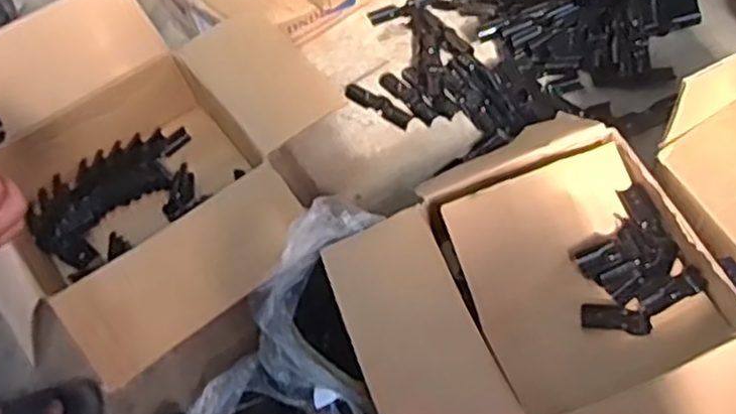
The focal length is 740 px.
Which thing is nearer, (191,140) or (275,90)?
(275,90)

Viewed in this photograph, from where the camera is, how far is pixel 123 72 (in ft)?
3.741

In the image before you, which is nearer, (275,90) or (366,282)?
(366,282)

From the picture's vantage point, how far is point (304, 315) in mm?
930

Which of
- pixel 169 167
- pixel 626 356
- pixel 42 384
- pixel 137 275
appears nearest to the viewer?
pixel 626 356

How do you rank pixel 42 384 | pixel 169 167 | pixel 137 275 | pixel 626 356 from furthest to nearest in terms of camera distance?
pixel 169 167 > pixel 42 384 > pixel 137 275 > pixel 626 356

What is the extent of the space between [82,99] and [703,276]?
895 millimetres

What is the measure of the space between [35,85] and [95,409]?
0.459 meters

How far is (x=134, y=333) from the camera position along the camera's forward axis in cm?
94.5

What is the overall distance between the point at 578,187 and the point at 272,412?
1.546ft

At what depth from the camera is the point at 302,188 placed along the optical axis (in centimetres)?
114.1

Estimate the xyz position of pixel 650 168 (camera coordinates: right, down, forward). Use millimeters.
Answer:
(360, -49, 903)

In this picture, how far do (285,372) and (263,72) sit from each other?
0.418 metres

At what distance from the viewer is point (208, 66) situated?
3.539ft

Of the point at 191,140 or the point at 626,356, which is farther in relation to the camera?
the point at 191,140

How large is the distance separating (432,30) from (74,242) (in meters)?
0.648

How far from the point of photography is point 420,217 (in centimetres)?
92.2

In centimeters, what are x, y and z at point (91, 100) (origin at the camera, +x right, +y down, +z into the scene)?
(-39.9, -16.0, 114.3)

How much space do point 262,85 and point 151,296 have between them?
0.324 meters

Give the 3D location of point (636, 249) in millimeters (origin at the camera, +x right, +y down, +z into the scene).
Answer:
(333, 52, 885)

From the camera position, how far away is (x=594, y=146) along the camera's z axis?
37.04 inches

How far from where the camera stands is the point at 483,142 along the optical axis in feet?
3.684

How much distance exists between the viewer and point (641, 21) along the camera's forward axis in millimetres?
1160
